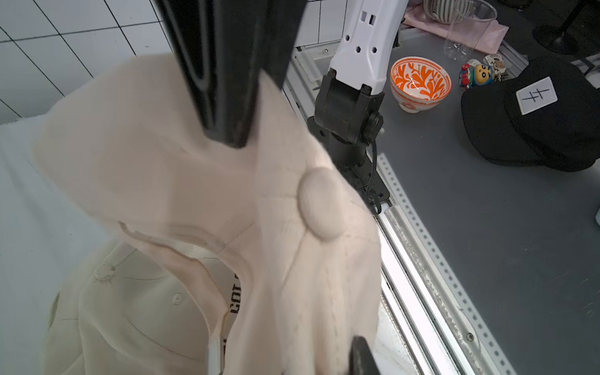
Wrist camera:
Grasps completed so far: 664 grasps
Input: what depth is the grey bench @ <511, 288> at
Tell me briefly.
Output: Approximately 12.9 inches.
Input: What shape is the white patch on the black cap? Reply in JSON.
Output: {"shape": "rectangle"}
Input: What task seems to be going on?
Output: Picking up a cap
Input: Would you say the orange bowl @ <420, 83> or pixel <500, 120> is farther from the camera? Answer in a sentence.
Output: The orange bowl @ <420, 83> lies farther out.
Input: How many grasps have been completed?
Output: So far, 664 grasps have been completed.
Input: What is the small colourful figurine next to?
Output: The small colourful figurine is next to the patterned bowl.
